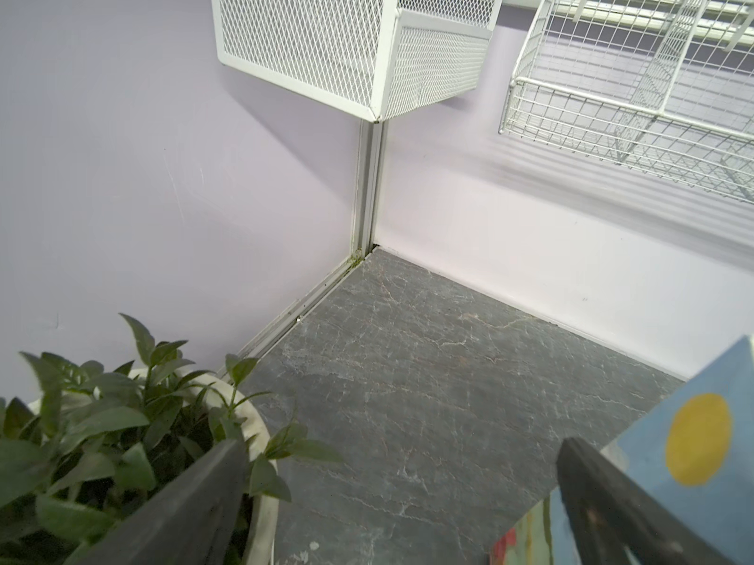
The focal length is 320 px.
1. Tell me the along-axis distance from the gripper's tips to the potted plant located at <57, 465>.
1.9 cm.
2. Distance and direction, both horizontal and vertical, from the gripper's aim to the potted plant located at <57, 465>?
Left 12.9 cm; down 2.8 cm.
